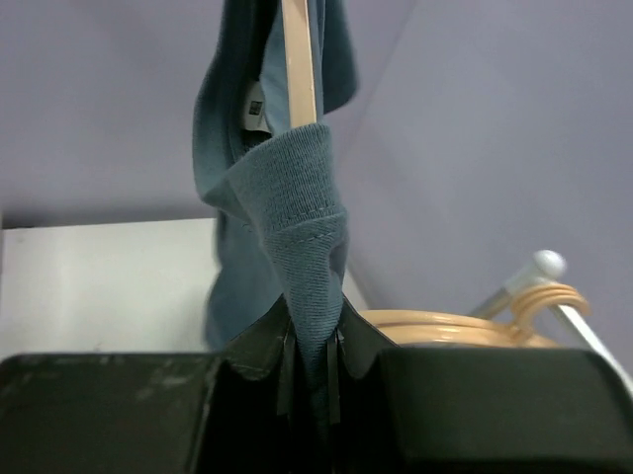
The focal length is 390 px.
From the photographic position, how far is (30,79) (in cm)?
59.6

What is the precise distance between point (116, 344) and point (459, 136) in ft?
2.32

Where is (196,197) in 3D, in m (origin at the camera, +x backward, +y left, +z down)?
(-0.919, 0.275, -0.091)

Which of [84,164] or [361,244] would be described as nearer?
[84,164]

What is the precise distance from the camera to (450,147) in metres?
0.72

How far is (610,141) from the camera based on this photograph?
0.50 meters

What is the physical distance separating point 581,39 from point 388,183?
43.2cm

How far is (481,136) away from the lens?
66.4 centimetres

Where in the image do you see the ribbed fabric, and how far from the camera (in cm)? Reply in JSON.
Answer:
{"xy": [297, 207], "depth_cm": 9.9}

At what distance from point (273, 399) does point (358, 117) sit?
0.92 m

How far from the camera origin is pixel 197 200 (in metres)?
0.93

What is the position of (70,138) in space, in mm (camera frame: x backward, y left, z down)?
(-693, 435, -174)

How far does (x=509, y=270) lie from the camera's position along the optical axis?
637 millimetres

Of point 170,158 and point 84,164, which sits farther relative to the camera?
point 170,158

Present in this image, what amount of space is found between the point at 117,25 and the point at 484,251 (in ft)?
2.28

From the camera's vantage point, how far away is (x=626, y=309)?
1.642ft

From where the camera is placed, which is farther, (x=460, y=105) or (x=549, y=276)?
(x=460, y=105)

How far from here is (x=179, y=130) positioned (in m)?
0.77
